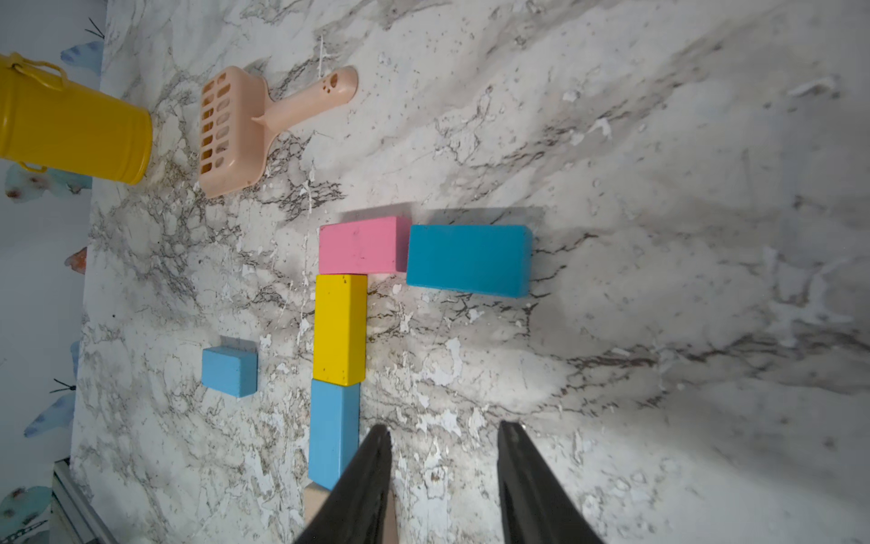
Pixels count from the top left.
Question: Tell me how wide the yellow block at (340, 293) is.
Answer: A grasp on the yellow block at (340, 293) requires a jaw opening of about 3.2 centimetres.

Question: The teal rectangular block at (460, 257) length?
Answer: Lengthwise, the teal rectangular block at (460, 257) comes in at around 5.9 centimetres.

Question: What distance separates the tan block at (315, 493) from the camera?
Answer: The tan block at (315, 493) is at a depth of 18.4 centimetres.

